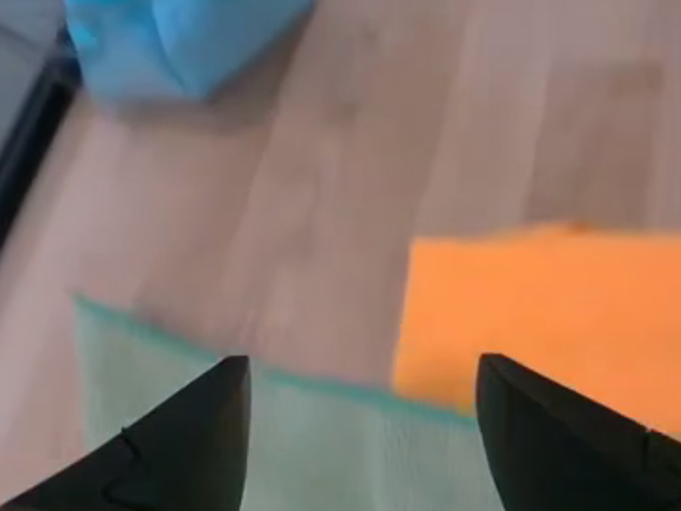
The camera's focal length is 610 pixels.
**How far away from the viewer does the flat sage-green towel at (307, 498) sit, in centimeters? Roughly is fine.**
approximately 24 centimeters

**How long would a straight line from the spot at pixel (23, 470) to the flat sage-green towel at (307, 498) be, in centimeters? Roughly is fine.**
approximately 16 centimeters

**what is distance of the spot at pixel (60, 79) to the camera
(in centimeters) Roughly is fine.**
approximately 40 centimeters

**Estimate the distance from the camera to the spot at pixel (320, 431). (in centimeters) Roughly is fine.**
approximately 25 centimeters

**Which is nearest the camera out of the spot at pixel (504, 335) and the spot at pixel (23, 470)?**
the spot at pixel (504, 335)

